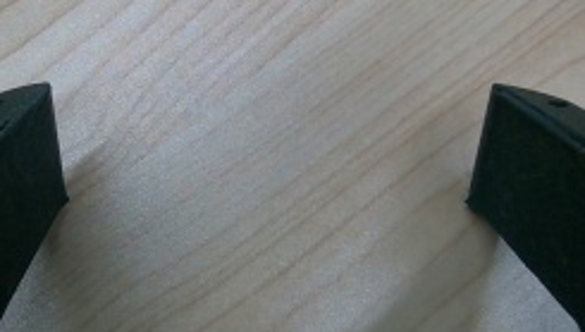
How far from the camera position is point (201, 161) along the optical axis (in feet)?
0.358

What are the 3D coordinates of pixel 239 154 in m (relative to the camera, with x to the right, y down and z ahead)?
(-0.011, -0.003, 0.111)

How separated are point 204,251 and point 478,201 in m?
0.057

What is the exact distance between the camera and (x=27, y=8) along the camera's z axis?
116 mm

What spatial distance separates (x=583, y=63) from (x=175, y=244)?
103 millimetres

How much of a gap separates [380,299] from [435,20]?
0.221 feet

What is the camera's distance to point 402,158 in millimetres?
114

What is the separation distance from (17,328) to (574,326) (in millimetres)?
106

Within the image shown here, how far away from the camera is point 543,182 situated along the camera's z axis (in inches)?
3.36

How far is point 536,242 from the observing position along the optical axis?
0.089m

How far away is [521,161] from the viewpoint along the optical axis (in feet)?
0.293

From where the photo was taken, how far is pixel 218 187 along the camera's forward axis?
108mm

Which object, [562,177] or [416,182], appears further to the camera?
[416,182]

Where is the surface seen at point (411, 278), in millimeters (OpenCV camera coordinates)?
(23, 22, 106)

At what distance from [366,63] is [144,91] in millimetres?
51

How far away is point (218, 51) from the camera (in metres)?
0.118

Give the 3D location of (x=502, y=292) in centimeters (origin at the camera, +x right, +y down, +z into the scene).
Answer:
(4.0, 2.4, 10.7)

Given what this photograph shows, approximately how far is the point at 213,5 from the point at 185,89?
0.076 ft

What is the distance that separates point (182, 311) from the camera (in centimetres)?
9.9

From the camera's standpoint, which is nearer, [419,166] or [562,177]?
[562,177]
